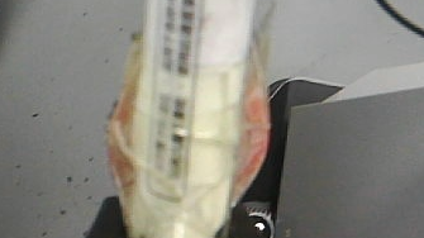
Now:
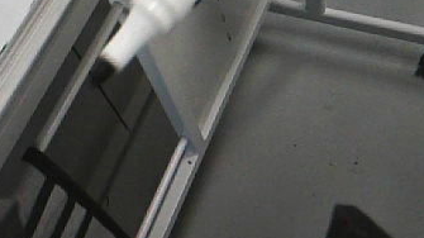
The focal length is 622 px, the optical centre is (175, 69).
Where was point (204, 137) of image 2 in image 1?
out of view
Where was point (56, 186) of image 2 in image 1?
out of view
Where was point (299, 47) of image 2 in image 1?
out of view
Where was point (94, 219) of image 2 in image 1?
out of view
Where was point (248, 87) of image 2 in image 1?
out of view
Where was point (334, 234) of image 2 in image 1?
on the gripper
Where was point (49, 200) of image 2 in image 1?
out of view
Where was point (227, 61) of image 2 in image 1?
out of view
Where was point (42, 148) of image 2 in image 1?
out of view
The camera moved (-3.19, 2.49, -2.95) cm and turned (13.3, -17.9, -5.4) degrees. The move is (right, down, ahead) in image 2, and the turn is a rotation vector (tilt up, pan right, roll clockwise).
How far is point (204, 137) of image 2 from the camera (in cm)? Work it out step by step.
Match in image 1: out of view, so can't triangulate
Depth ≈ 76.2 cm
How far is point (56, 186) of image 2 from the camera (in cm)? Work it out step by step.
Match in image 1: out of view, so can't triangulate
Depth ≈ 47.6 cm
